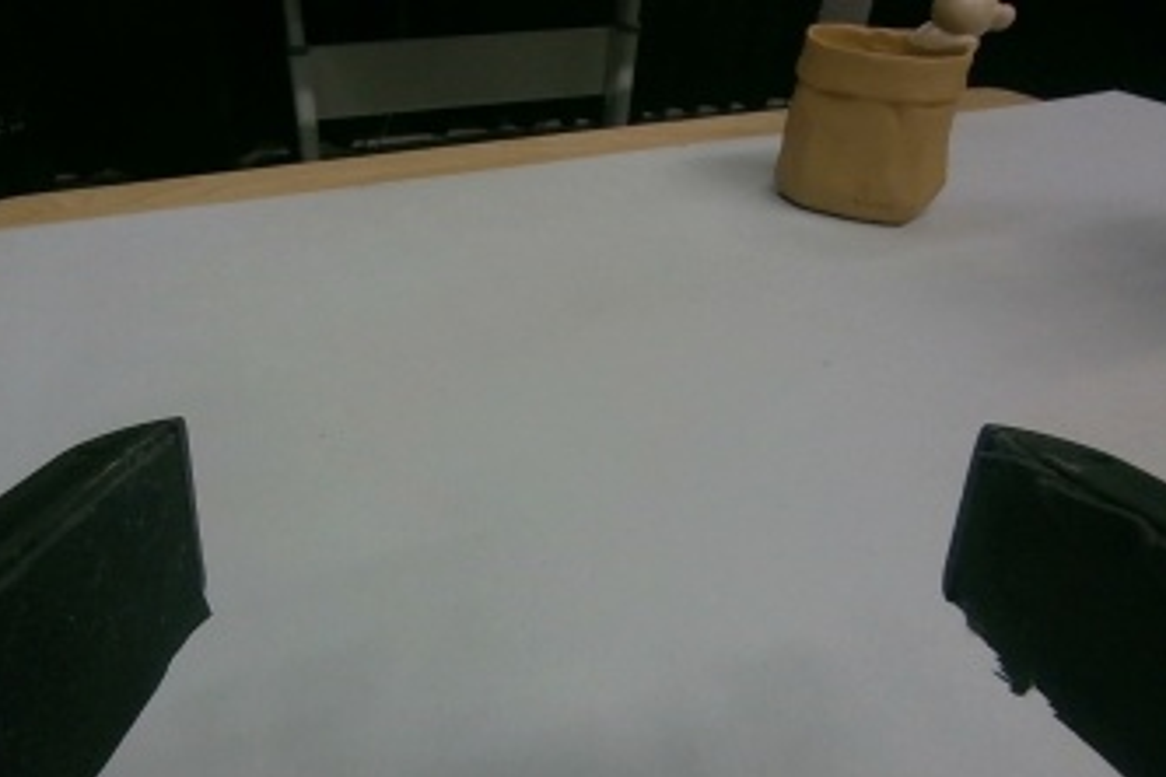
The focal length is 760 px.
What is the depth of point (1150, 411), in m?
0.265
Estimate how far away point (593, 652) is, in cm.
18.4
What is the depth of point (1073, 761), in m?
0.164
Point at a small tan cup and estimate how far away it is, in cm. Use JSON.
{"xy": [863, 152], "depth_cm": 36.6}
